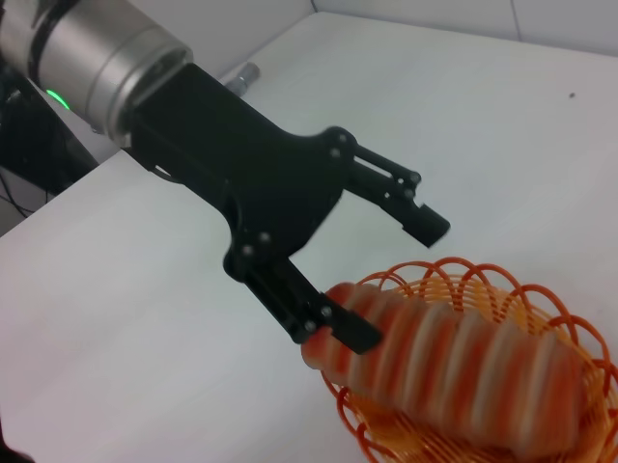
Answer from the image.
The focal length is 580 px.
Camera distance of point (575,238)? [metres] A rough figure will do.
Point (575,238) sits about 0.38 metres away.
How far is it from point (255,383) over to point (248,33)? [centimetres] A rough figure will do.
Roughly 63 centimetres.
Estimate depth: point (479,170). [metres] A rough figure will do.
It's 0.47 metres away.
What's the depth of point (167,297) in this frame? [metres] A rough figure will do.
The camera is 0.54 metres from point (167,297).
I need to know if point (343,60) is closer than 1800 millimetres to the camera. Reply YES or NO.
YES
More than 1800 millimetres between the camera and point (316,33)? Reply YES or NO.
NO
